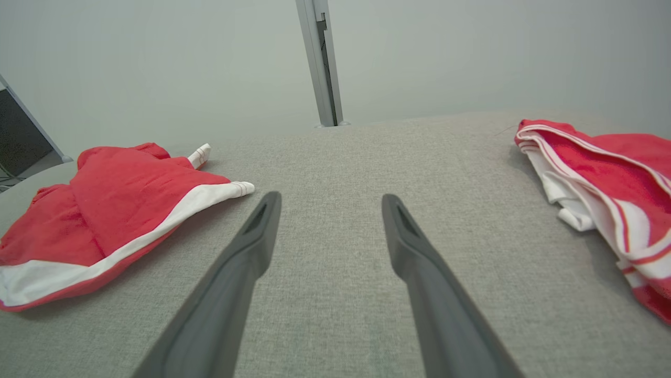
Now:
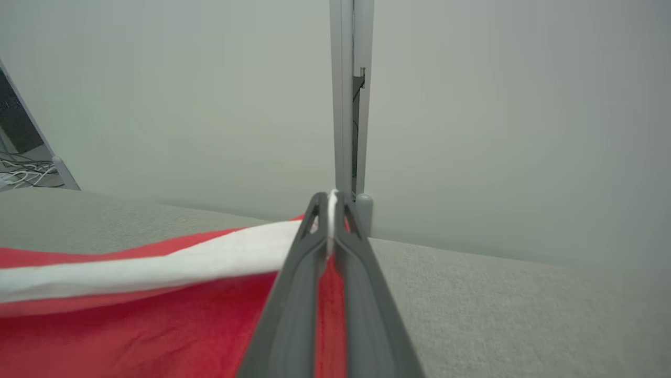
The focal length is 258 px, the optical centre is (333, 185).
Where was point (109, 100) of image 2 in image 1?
[111, 87]
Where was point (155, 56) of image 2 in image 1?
[150, 38]
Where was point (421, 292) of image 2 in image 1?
[387, 133]
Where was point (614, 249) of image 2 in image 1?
hidden
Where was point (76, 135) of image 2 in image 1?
[83, 129]
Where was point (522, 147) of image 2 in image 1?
[455, 55]
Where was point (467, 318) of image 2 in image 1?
[416, 135]
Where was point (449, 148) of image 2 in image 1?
[402, 68]
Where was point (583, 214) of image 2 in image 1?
[512, 101]
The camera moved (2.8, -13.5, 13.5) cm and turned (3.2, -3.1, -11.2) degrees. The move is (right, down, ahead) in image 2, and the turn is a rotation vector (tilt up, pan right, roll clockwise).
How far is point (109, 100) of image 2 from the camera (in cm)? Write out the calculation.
In image 1: (111, 87)
Lens distortion: too large to triangulate
Depth ≈ 61.0 cm
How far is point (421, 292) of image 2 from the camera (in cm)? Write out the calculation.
In image 1: (387, 133)
Lens distortion: small
With the camera's turn undone = (387, 133) rotated by (-3.2, 3.1, 11.2) degrees = (409, 160)
Shift in y = 160 - 292 = -132 px
Pixels from centre = 160 - 185 = -25 px
Depth = (focal length · move down - pixels from centre · move ahead) / shift = (258 · (-13.5) - (-25) · 13.5) / (-132) = (-3483 - (-337.5)) / (-132) = -3145.5 / (-132) = 23.8 cm
